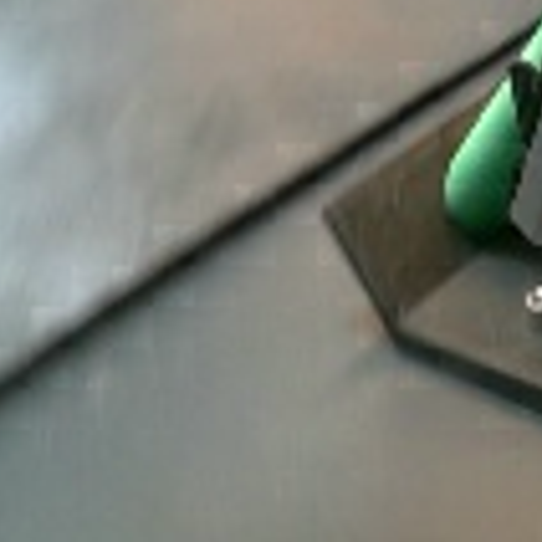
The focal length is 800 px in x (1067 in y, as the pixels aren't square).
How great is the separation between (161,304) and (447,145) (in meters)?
0.15

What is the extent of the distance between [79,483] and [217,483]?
57 millimetres

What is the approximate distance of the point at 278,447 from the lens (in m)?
0.26

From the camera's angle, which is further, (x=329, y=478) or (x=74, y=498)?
(x=74, y=498)

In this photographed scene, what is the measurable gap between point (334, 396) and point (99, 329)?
0.500 ft

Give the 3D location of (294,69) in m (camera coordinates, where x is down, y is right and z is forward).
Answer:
(-0.086, 0.013, 0.447)

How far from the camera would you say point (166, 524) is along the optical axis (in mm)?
245

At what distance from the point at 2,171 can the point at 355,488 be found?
0.24 metres

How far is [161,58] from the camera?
43.7cm

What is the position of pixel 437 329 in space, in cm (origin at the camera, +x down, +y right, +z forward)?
(1.4, 5.3, 25.6)

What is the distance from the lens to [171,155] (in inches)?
16.18

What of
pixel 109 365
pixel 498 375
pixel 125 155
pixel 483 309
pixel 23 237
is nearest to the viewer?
pixel 498 375

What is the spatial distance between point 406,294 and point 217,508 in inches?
3.25

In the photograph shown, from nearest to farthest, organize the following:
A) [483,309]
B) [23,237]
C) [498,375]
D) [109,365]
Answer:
[498,375]
[483,309]
[109,365]
[23,237]

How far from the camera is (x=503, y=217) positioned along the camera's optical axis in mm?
283

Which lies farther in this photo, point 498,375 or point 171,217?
point 171,217

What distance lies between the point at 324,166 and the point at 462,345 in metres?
0.20

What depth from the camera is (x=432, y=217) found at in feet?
0.94

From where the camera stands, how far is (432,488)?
0.21 m

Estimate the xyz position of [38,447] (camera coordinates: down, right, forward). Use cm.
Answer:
(4.9, -8.7, 31.2)

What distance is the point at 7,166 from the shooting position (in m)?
0.40

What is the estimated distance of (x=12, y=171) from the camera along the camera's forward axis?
1.298 ft

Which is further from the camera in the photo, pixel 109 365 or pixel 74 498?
pixel 109 365
